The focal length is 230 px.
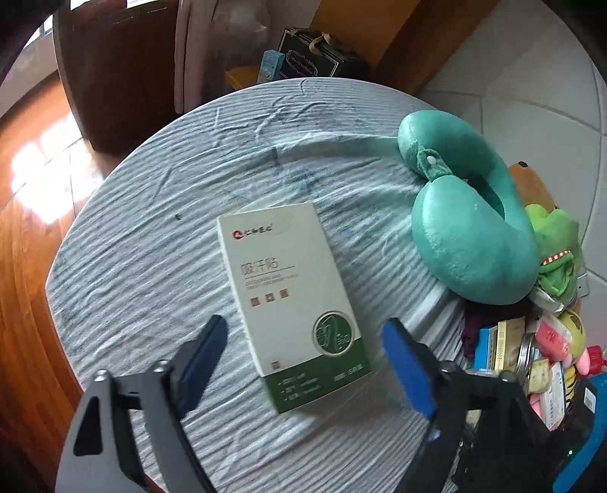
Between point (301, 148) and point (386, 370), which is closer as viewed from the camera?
point (386, 370)

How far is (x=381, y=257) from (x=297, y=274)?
0.11 meters

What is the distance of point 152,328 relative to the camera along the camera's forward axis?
0.14m

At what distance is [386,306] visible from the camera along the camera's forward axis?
0.697 feet

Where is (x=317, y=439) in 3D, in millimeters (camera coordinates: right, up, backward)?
(12, -154, -151)

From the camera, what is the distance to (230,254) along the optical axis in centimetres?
14.6

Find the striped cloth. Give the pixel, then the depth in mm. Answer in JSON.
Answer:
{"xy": [151, 265], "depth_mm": 159}

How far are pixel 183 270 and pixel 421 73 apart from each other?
2.295ft

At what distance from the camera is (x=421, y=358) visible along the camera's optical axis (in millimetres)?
77

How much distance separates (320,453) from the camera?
147 millimetres

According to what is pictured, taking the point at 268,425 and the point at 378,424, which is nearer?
the point at 268,425

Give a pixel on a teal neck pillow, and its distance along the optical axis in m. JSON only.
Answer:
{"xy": [471, 236], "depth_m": 0.170}

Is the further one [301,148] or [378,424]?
[301,148]

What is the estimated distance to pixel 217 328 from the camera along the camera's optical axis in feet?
0.31

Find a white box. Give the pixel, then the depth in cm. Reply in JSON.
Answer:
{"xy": [291, 300], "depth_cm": 14.9}

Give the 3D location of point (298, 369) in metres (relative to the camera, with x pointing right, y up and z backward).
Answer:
(-0.003, -0.071, -0.136)

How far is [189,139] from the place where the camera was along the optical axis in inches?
8.07

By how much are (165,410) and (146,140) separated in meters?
0.26

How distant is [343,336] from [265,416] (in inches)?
3.51

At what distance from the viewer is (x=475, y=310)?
22.3 cm
